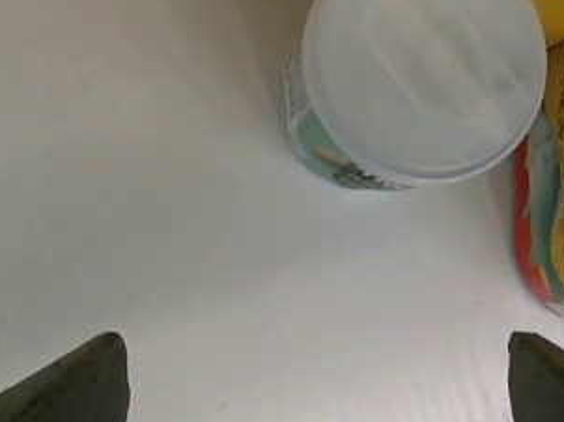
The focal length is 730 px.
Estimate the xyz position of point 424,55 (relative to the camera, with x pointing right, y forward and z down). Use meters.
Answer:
(0.039, 0.197, -0.042)

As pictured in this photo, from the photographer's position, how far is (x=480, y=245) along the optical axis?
0.879 feet

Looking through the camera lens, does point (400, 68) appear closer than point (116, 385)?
No

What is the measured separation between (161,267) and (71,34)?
8.4cm

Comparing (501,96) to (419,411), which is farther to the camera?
(419,411)

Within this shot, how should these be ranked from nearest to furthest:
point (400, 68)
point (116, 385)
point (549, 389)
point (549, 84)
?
point (549, 389)
point (116, 385)
point (400, 68)
point (549, 84)

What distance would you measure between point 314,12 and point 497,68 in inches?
2.05

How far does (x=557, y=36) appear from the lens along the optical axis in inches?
9.46

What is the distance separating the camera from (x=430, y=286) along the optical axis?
265mm

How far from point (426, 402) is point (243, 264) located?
8.5 cm

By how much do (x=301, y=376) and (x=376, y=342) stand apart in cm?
3.0

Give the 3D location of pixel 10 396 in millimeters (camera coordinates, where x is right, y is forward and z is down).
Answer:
(-41, 110, 28)

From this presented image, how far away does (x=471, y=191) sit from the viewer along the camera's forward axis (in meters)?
0.269

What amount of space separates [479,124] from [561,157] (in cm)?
5.6

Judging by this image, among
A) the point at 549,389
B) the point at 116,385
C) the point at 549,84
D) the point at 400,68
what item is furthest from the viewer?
the point at 549,84

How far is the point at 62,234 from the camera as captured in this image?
0.250 metres

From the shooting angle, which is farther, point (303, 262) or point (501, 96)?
point (303, 262)

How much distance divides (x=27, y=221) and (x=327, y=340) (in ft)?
0.364

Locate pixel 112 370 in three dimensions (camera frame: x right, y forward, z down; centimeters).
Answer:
(-3.2, 14.0, 3.1)

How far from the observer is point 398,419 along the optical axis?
26.1 cm

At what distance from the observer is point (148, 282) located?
0.253 meters

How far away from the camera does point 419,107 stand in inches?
7.72

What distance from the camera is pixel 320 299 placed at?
10.22 inches
